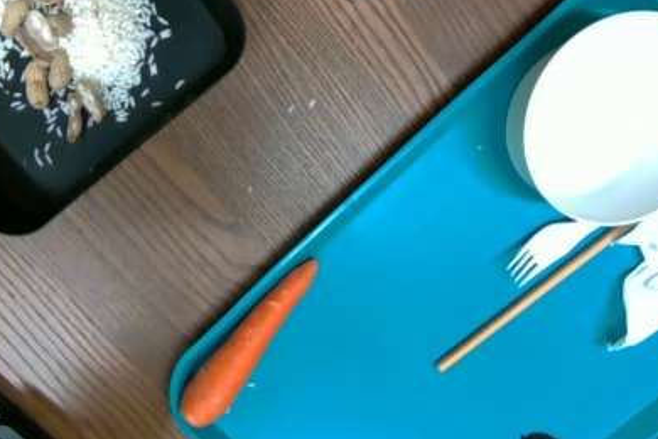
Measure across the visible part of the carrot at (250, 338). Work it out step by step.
Physical span ~ 13.0 cm
Edge pixels: (190, 422), (304, 263)
Span in pixels = sqrt((304 - 190)**2 + (422 - 263)**2) = 196 px
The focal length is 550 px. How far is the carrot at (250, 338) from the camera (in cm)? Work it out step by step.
Depth = focal length * physical span / span in pixels = 550 * 13.0 / 196 = 36.5 cm
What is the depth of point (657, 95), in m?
0.337
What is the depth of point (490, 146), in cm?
35.5
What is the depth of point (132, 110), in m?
0.333
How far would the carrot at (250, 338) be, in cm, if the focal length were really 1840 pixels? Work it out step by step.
Depth = focal length * physical span / span in pixels = 1840 * 13.0 / 196 = 122.0 cm
